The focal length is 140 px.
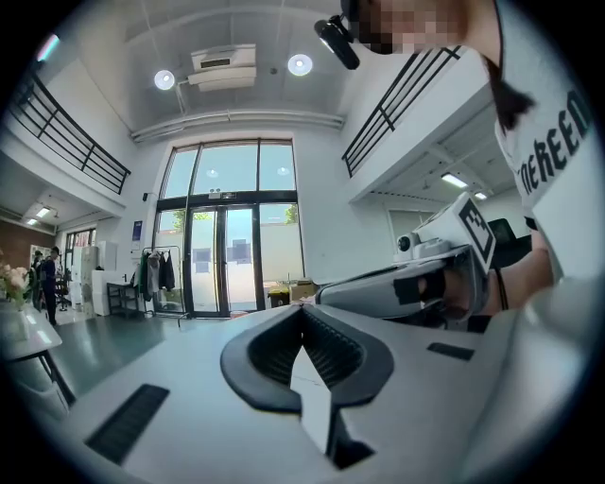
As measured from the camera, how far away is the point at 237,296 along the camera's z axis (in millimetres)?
2592

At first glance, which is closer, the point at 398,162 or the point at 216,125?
the point at 398,162

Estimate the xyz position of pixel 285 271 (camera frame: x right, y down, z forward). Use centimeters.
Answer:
(-31.6, 69.6, 285.4)

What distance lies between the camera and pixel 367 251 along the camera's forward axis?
9.821ft

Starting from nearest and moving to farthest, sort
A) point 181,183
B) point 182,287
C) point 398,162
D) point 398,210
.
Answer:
point 398,162
point 182,287
point 181,183
point 398,210

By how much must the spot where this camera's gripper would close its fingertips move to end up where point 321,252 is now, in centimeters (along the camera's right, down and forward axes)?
(42.1, 25.0, 271.5)

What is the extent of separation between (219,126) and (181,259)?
135.83 inches

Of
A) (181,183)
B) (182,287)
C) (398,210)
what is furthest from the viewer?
(398,210)

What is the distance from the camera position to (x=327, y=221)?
296.8 cm

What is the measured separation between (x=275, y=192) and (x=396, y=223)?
319.2cm

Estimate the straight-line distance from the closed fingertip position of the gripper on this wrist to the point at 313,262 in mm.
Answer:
2703

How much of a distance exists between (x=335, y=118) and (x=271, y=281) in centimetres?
437.8

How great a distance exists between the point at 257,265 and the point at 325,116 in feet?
13.329

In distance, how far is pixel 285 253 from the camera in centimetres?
293.0

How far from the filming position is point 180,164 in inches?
113.37

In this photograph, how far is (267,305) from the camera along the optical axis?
2644 mm

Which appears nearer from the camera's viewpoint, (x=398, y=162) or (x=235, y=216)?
(x=398, y=162)

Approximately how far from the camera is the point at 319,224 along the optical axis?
2927mm

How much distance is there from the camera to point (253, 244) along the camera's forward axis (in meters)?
2.837

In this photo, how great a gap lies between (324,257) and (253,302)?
1690 millimetres

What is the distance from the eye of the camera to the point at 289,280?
2829 millimetres

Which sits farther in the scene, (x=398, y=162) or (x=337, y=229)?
(x=337, y=229)

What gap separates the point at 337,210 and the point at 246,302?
271.9cm

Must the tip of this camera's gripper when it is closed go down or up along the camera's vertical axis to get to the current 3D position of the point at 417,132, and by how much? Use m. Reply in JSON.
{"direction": "up", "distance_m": 1.390}

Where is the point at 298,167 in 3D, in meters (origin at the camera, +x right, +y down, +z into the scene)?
(-0.052, -1.625, 3.110)

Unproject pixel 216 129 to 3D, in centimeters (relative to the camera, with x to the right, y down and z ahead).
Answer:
(-217.3, -283.8, 286.0)

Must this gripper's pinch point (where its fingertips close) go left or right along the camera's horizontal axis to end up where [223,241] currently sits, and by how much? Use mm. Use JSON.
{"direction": "left", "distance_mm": 1605}
